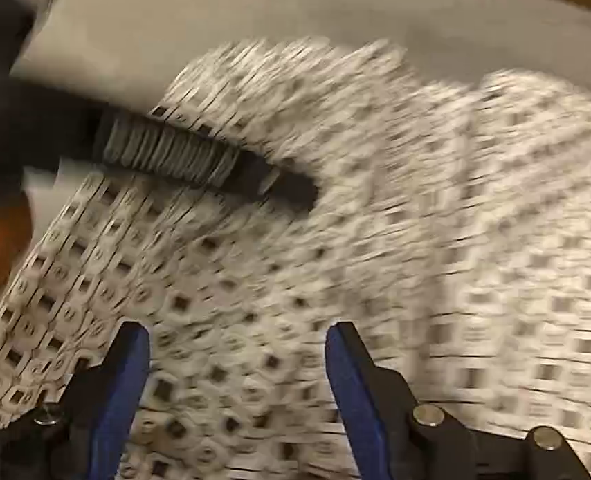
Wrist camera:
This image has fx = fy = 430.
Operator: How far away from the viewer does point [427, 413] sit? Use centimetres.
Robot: 7.8 centimetres
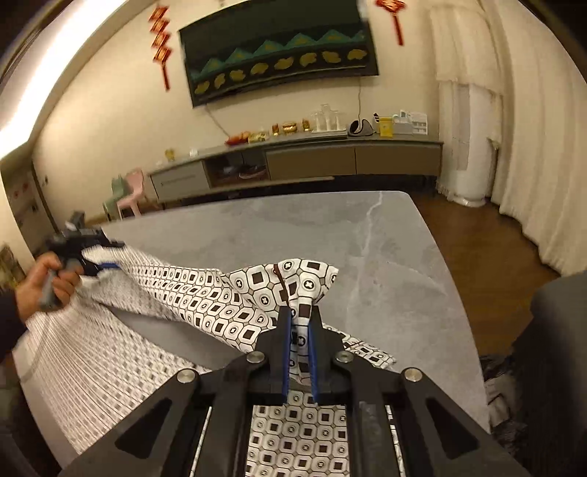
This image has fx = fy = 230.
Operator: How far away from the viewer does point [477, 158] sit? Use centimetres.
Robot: 108.2 centimetres
